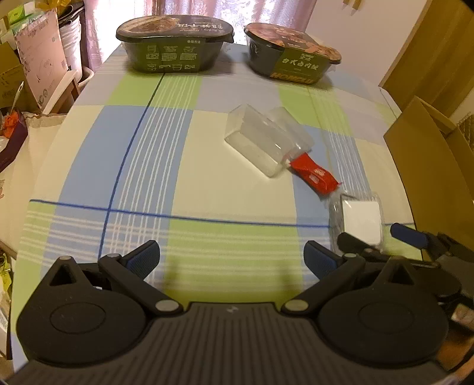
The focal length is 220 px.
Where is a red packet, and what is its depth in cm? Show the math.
Pixel: (315, 176)
Edges: (295, 158), (333, 192)
Apparent size = sqrt((333 - 295)**2 + (192 - 158)**2) = 51 px
True size ~ 6.9 cm
Depth = focal length * true size / apparent size = 220 * 6.9 / 51 = 29.8 cm
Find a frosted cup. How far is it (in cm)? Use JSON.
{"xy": [292, 126], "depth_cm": 33.3}
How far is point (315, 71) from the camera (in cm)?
38.5
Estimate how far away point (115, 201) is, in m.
0.233
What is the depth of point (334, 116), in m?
0.390
